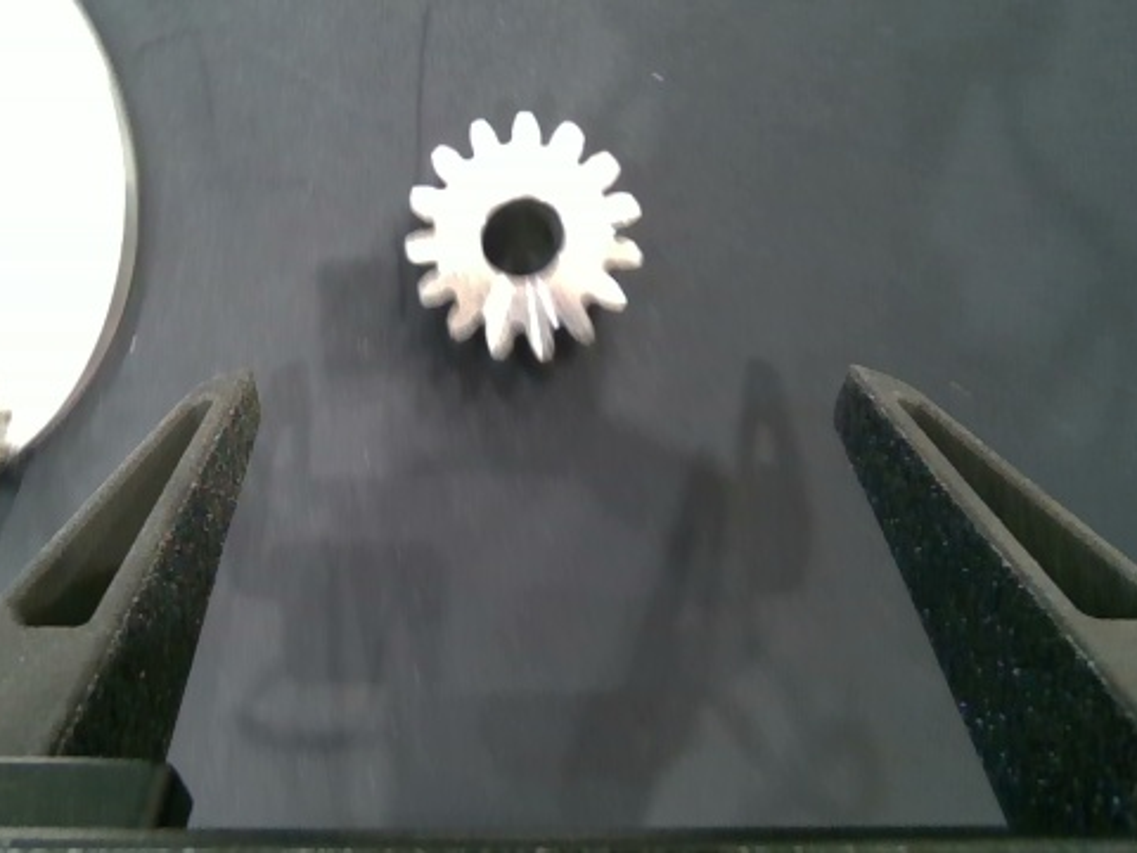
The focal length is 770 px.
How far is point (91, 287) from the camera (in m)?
0.157
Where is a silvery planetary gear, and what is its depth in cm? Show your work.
Pixel: (527, 186)
Edges: (518, 333), (531, 113)
Apparent size = sqrt((531 - 518)**2 + (333 - 113)**2) = 220 px
Physical size ~ 3.9 cm
Distance = focal length * physical size / apparent size = 770 * 3.9 / 220 = 13.7 cm
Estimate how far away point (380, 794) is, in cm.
18.7
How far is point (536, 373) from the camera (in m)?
0.167
